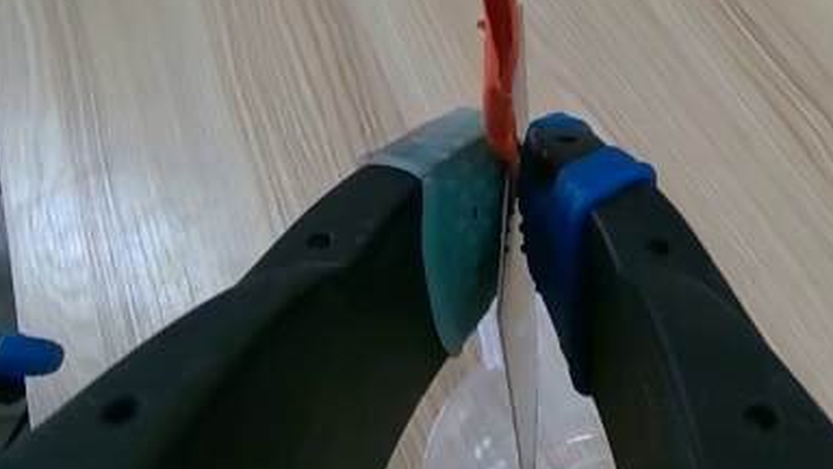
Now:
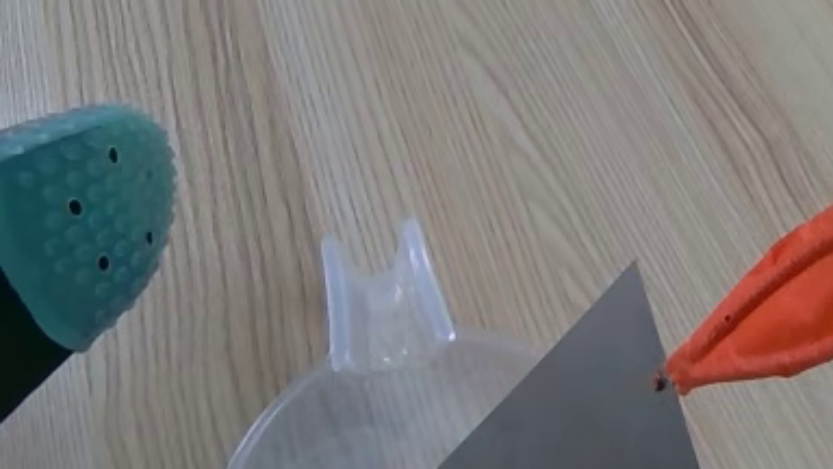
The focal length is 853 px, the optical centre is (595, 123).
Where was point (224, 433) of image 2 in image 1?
[424, 424]
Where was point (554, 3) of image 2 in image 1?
[628, 29]
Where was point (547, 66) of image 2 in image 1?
[630, 86]
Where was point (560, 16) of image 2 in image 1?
[635, 40]
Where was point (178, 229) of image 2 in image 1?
hidden
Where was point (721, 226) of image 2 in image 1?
[797, 202]
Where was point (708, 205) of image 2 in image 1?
[784, 184]
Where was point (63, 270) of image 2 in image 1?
on the gripper
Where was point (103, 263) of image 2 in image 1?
on the gripper
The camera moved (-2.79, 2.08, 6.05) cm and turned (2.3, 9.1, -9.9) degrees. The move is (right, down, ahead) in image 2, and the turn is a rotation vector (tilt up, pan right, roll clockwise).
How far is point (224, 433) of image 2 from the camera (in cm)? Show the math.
Match in image 1: (424, 424)
Lens distortion: small
With the camera's turn undone = (424, 424) rotated by (-2.3, -9.1, 9.9) degrees = (217, 431)
Disparity in x = 217 - 224 = -7 px, too small to triangulate
Depth ~ 27.2 cm
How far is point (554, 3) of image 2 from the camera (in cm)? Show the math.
Match in image 1: (628, 29)
Lens distortion: small
With the camera's turn undone = (628, 29) rotated by (-2.3, -9.1, 9.9) degrees = (506, 58)
Disparity in y = 58 - 3 = 55 px
Pixels from centre = 58 - 123 = -65 px
Depth = (focal length * move down - pixels from centre * move ahead) / disparity = (853 * 2.08 - (-65) * 6.05) / 55 = (1774.24 - (-393.25)) / 55 = 2167.49 / 55 = 39.4 cm
